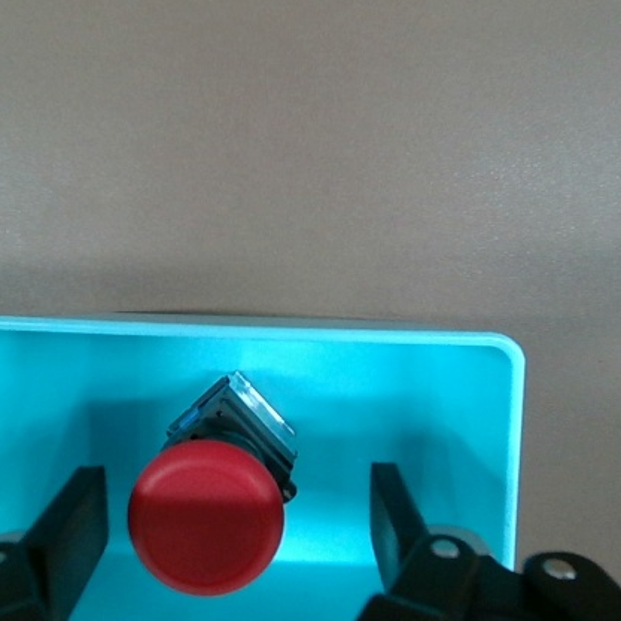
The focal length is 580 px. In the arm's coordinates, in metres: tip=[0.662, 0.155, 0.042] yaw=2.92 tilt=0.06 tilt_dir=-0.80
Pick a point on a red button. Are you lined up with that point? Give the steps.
Red button: pixel (206, 518)
Where the gripper would land: (239, 488)
Error right in the picture ~ -0.005 m
Error up in the picture ~ 0.005 m, ignoring height (the point only appears below the landing spot because of the viewpoint)
Picture right, in the arm's axes = (cos(yaw), sin(yaw)) = (cos(2.92), sin(2.92)) = (-0.976, 0.220)
Picture up, in the arm's axes = (-sin(yaw), cos(yaw)) = (-0.220, -0.976)
Move = error right * picture right + error up * picture up = -0.005 * (-0.976, 0.220) + 0.005 * (-0.220, -0.976) = (0.004, -0.006) m
Goal = tip + move = (0.662, 0.155) + (0.004, -0.006) = (0.666, 0.149) m
Distance to move = sqrt(0.004**2 + (-0.006)**2) = 0.007 m
Lined up (within 0.02 m)? 0.007 < 0.02, so yes
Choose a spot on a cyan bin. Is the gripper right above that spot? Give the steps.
Cyan bin: pixel (20, 398)
Where the gripper would land: (239, 488)
Error right in the picture ~ -0.065 m
Error up in the picture ~ 0.025 m
Picture right, in the arm's axes = (cos(yaw), sin(yaw)) = (cos(2.92), sin(2.92)) = (-0.976, 0.220)
Picture up, in the arm's axes = (-sin(yaw), cos(yaw)) = (-0.220, -0.976)
Move = error right * picture right + error up * picture up = -0.065 * (-0.976, 0.220) + 0.025 * (-0.220, -0.976) = (0.058, -0.039) m
Goal = tip + move = (0.662, 0.155) + (0.058, -0.039) = (0.720, 0.116) m
Distance to move = sqrt(0.058**2 + (-0.039)**2) = 0.070 m
Lined up (within 0.02 m)? 0.070 >= 0.02, so no
